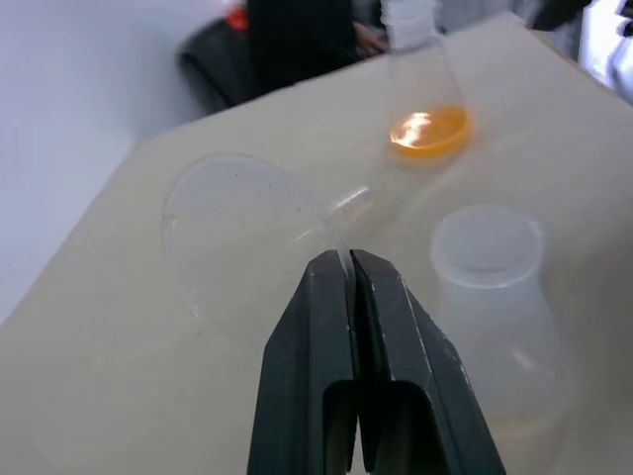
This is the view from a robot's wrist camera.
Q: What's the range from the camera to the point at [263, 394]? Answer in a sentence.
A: From the look of it, the point at [263, 394] is 2.3 inches from the camera.
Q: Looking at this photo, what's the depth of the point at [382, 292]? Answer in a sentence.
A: The camera is separated from the point at [382, 292] by 2.8 inches.
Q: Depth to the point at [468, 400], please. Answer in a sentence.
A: The point at [468, 400] lies at roughly 2.3 inches from the camera.
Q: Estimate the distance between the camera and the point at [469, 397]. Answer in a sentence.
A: The depth of the point at [469, 397] is 2.3 inches.
